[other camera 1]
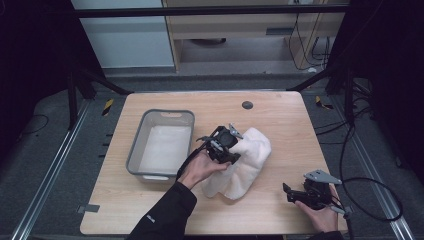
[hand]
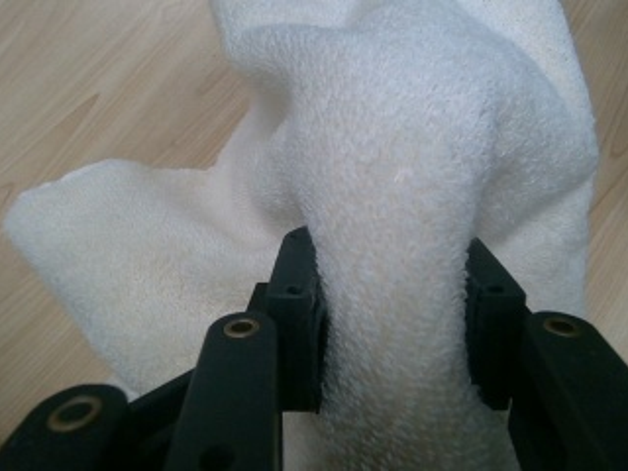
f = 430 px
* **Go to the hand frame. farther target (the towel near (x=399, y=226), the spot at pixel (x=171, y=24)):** the spot at pixel (x=171, y=24)
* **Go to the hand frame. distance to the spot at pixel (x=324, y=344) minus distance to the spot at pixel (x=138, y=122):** -0.17 m
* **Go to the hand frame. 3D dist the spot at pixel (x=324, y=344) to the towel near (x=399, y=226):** 0.03 m
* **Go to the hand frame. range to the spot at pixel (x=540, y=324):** 0.07 m
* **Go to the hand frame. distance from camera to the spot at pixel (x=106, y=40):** 0.28 m
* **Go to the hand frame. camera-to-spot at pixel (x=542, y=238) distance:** 0.12 m
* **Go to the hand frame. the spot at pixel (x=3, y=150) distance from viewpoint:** 0.26 m
